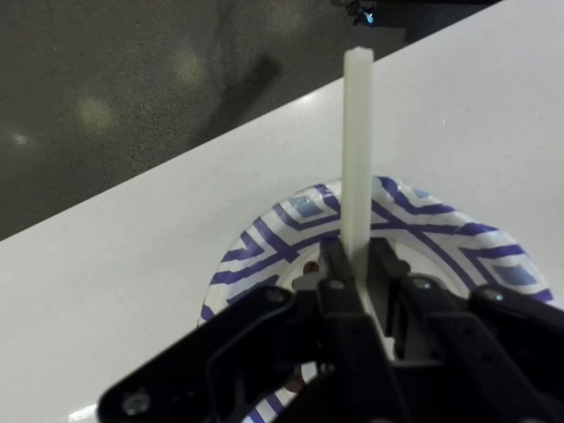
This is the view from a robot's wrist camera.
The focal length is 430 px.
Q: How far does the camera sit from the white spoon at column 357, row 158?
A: approximately 15.9 centimetres
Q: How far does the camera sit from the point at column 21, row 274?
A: approximately 25.0 centimetres
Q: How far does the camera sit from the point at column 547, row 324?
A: approximately 10.8 centimetres
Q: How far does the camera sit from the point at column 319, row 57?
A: approximately 110.9 centimetres
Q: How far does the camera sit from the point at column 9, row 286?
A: approximately 25.1 centimetres
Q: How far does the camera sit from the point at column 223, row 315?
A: approximately 11.1 centimetres
